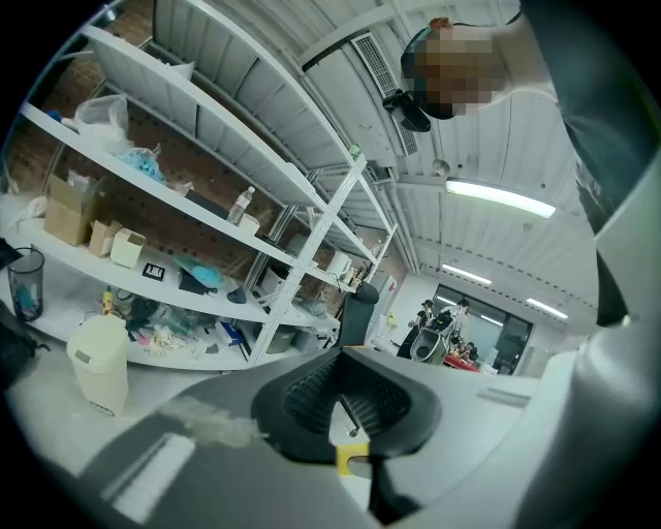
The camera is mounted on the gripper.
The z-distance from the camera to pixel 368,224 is 73 in.
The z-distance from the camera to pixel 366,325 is 55 in.
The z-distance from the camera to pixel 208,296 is 28 in.
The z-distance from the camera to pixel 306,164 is 50 in.
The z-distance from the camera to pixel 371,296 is 52 in.
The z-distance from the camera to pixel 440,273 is 166 in.
